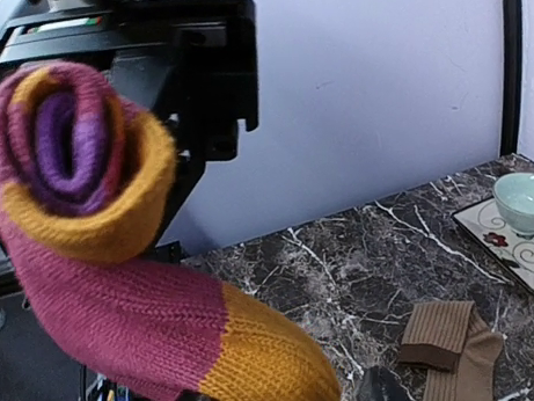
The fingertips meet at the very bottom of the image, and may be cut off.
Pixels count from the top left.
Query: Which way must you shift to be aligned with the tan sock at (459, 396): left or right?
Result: Easy: right.
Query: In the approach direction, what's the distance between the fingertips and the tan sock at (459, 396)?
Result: 0.16 m forward.
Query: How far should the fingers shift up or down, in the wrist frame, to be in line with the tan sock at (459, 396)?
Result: Nudge it 0.26 m down.
